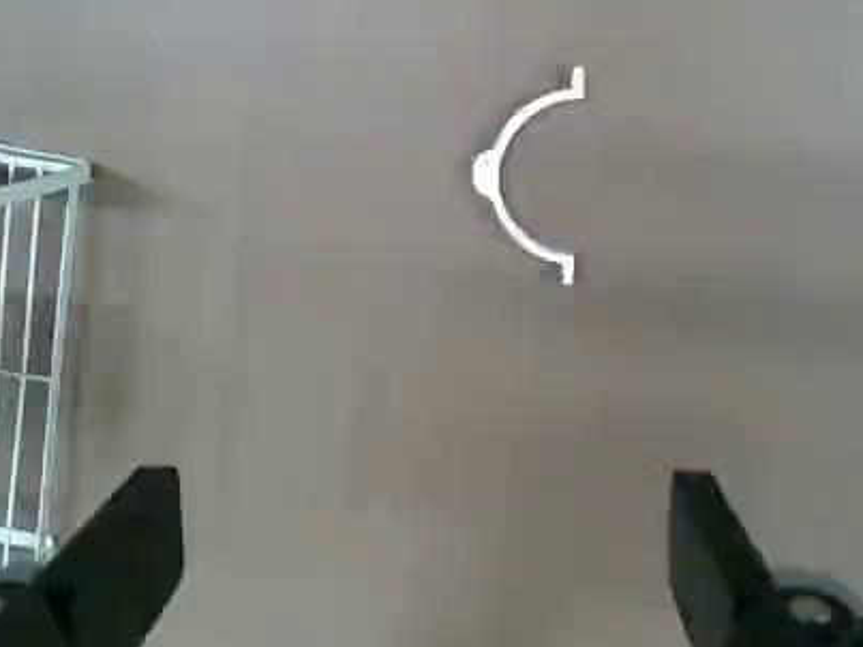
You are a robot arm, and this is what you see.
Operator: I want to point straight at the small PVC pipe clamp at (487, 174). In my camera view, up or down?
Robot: up
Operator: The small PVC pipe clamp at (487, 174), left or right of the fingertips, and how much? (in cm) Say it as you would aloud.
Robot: one centimetre to the right
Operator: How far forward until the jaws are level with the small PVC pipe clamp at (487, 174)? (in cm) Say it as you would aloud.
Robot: forty-four centimetres
